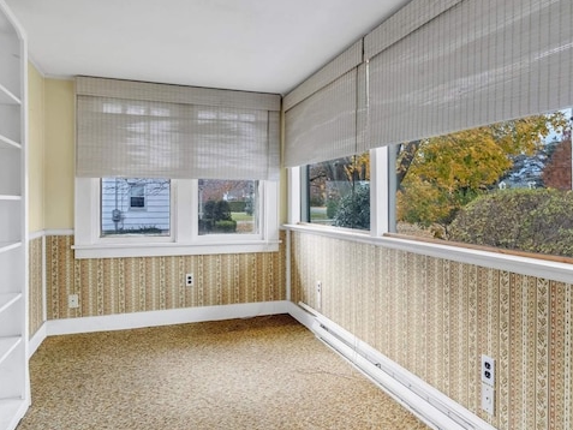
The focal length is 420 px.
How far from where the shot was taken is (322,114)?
3.33 m

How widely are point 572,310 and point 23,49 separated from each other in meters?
2.84

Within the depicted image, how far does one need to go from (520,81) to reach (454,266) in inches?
36.1

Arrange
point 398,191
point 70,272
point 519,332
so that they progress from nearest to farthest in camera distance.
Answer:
point 519,332 < point 398,191 < point 70,272

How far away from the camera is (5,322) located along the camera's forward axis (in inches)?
90.9

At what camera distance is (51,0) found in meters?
2.25

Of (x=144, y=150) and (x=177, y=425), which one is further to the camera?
(x=144, y=150)

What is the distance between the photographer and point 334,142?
10.3ft

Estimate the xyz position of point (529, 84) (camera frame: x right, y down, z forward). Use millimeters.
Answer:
(945, -508, 1598)

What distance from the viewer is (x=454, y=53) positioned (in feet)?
6.43

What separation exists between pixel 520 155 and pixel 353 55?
1406mm

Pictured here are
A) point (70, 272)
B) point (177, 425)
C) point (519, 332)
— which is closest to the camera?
point (519, 332)

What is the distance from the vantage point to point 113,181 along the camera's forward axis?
3862 mm

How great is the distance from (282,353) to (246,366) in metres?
0.36

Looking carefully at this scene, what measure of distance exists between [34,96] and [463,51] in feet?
10.4

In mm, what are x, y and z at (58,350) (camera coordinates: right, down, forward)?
(-1777, 1053, 3281)

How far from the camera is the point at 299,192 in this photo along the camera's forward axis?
423 cm

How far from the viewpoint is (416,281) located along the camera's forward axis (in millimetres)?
2371

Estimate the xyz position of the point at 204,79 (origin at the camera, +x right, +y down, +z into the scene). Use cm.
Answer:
(-72, -119, 367)

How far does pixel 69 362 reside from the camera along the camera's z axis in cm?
304

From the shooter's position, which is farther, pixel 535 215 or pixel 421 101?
pixel 421 101

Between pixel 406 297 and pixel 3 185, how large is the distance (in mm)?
2362

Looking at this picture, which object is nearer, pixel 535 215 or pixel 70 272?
pixel 535 215
